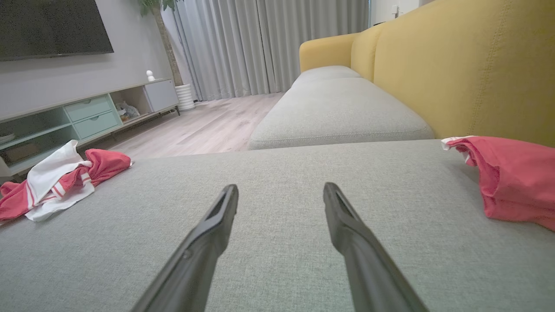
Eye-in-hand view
Estimate depth: the spot at (x=258, y=40). (Unit: cm) No need to be exact. Number only. -> 330
Tell me how far into the scene the spot at (x=184, y=77) sits, measured from the camera. (Unit: cm) No need to be exact. Number only. -> 357
Between the spot at (x=309, y=264) and the spot at (x=211, y=193), what's the distance? (Unit: cm) No need to be exact. Number only. -> 19
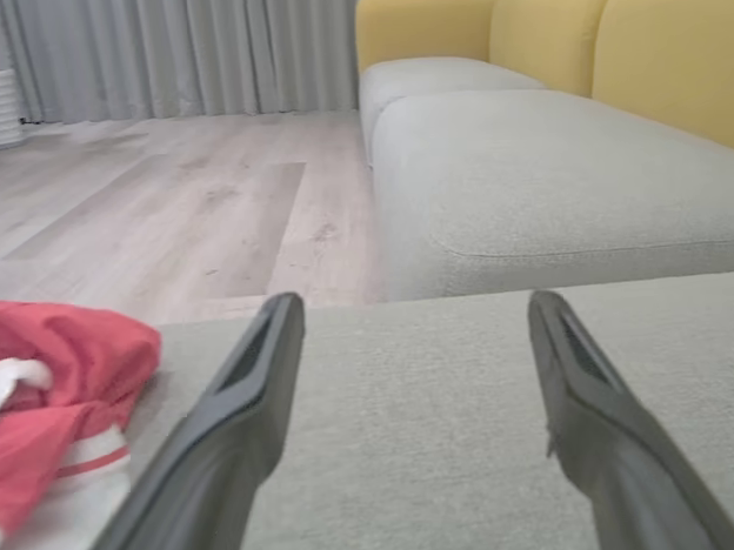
Estimate depth: the spot at (x=552, y=84). (Unit: cm) No need to be exact. Number only. -> 178
Tell me how far into the scene the spot at (x=466, y=396) sits, measured from the camera. (Unit: cm) No need to be exact. Number only. -> 29
Between the spot at (x=513, y=64) and the spot at (x=552, y=84), what's the distance? (Unit: cm) No need to be exact. Number only. -> 49
